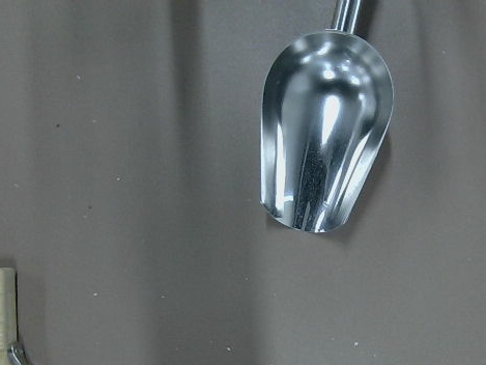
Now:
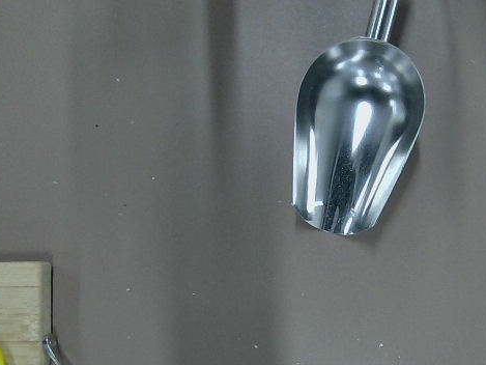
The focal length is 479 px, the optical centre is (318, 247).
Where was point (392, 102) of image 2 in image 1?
[361, 95]
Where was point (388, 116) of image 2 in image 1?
[357, 110]
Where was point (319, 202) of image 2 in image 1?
[289, 199]
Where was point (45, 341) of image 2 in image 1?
[10, 350]
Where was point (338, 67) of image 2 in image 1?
[304, 61]
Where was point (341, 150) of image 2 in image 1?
[310, 146]
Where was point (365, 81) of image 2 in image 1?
[332, 74]
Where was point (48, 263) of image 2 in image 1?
[11, 269]
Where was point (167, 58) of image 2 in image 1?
[129, 54]
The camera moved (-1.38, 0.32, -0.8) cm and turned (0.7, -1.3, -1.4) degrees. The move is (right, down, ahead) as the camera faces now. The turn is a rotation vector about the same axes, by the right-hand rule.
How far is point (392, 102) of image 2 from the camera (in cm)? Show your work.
Match in image 1: (361, 95)
Lens distortion: small
Corrected for the turn = (361, 95) rotated by (-0.7, 1.3, 1.4) degrees = (375, 102)
Shift in x = 375 - 392 = -17 px
Pixels from centre = 375 - 318 = 57 px
Depth = (focal length * move right - pixels from centre * move ahead) / shift = (479 * (-1.38) - 57 * (-0.8)) / (-17) = (-661.02 - (-45.6)) / (-17) = -615.42 / (-17) = 36.2 cm
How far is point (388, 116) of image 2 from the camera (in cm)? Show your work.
Match in image 1: (357, 110)
Lens distortion: small
Corrected for the turn = (357, 110) rotated by (-0.7, 1.3, 1.4) degrees = (371, 117)
Shift in x = 371 - 388 = -17 px
Pixels from centre = 371 - 318 = 53 px
Depth = (focal length * move right - pixels from centre * move ahead) / shift = (479 * (-1.38) - 53 * (-0.8)) / (-17) = (-661.02 - (-42.4)) / (-17) = -618.62 / (-17) = 36.4 cm
